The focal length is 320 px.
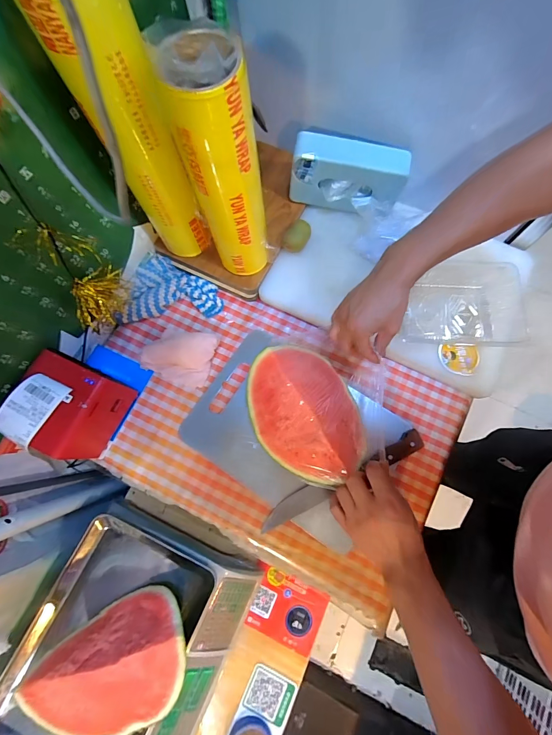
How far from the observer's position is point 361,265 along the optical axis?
1.980 feet

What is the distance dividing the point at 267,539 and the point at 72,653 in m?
0.30

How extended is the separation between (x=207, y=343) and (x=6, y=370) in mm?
283

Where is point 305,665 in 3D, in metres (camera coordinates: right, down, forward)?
(0.060, 0.571, 0.631)

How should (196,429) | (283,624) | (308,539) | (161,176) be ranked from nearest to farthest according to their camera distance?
(161,176)
(308,539)
(196,429)
(283,624)

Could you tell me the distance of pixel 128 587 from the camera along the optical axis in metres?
0.57

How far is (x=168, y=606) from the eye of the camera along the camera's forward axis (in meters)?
0.49

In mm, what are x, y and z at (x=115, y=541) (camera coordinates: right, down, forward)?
(-276, 301, 584)

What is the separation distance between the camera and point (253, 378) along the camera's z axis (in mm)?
483

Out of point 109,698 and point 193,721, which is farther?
point 193,721

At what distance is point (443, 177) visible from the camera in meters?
0.54

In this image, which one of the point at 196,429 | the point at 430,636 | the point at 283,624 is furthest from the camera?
the point at 283,624

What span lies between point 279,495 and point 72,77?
581mm

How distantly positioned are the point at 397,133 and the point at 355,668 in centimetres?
164.8

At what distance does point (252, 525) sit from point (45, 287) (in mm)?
476

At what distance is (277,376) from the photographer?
46.6 cm

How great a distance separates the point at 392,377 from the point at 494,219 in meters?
0.30

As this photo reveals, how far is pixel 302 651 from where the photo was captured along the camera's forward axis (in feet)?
2.07

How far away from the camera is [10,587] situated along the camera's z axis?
53.3 centimetres

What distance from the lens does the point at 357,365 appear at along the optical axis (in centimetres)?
58.1

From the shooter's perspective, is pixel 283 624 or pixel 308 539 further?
pixel 283 624

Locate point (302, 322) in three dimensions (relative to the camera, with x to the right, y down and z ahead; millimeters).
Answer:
(53, -86, 608)

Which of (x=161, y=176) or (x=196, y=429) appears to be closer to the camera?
(x=161, y=176)
